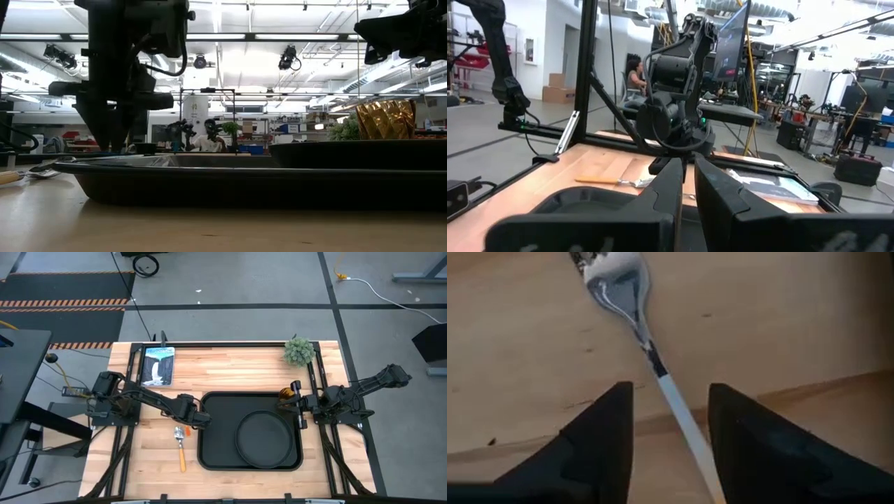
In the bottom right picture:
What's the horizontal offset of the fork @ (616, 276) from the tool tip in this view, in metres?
Left: 0.017 metres

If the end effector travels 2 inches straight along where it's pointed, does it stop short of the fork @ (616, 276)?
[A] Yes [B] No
B

